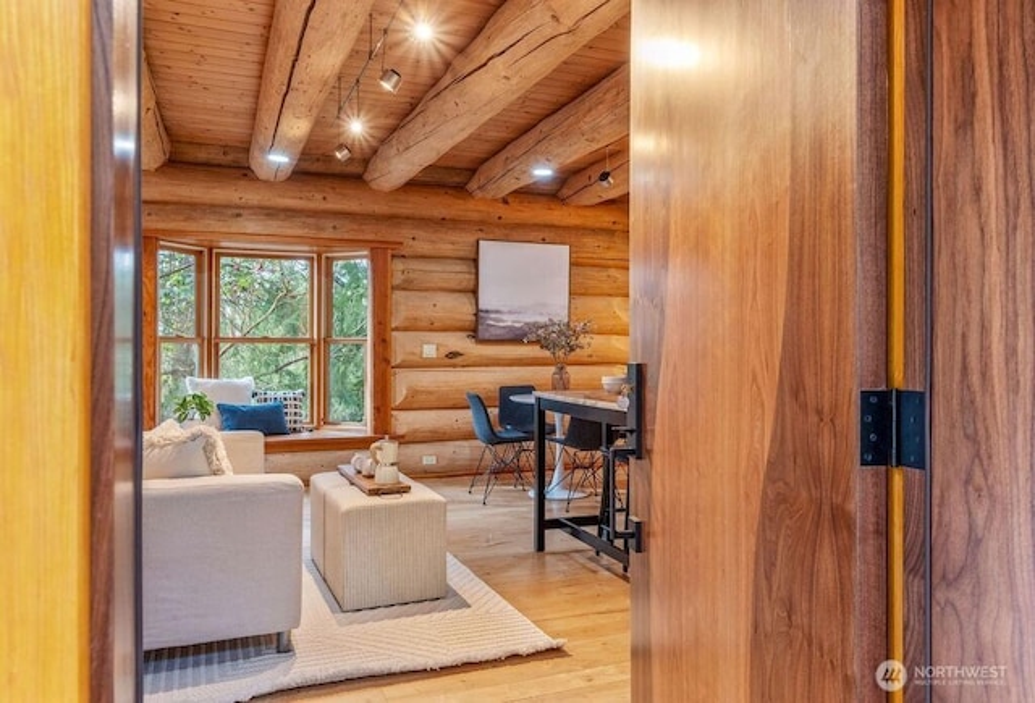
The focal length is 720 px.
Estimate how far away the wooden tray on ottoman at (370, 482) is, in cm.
342.8
